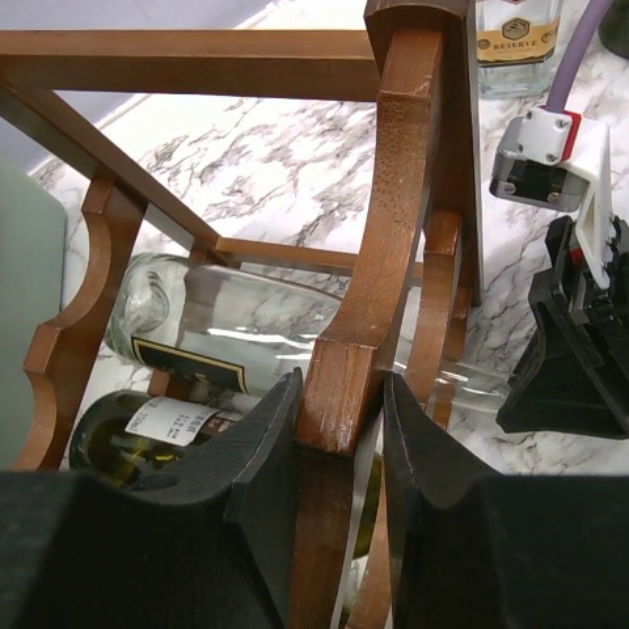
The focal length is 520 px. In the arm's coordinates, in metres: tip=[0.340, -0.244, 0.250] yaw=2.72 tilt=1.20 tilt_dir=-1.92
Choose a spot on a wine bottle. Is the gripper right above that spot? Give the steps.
Wine bottle: pixel (229, 328)
Going straight down, the gripper lands at: (344, 385)
Offset right in the image ≈ -0.113 m
Offset up in the image ≈ 0.070 m
Image right, in the arm's axes = (cos(yaw), sin(yaw)) = (cos(2.72), sin(2.72)) = (-0.912, 0.409)
Image up, in the arm's axes = (-sin(yaw), cos(yaw)) = (-0.409, -0.912)
Move = offset right × image right + offset up × image up = -0.113 × (-0.912, 0.409) + 0.070 × (-0.409, -0.912) = (0.074, -0.110) m
New position = tip + move = (0.340, -0.244) + (0.074, -0.110) = (0.414, -0.354) m
Distance to move = √(0.074² + (-0.110)²) = 0.133 m
Lined up (within 0.02 m)? 0.133 ≥ 0.02, so no
